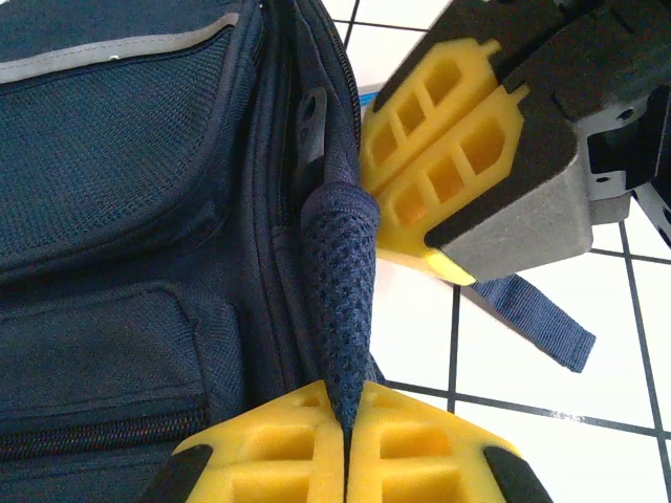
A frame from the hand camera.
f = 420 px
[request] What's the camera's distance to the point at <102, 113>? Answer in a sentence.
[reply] That's 162mm.
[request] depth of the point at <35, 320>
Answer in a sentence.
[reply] It's roughly 129mm from the lens.
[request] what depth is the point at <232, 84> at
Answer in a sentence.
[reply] That's 144mm.
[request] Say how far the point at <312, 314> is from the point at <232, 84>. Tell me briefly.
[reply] Around 96mm, point to point.
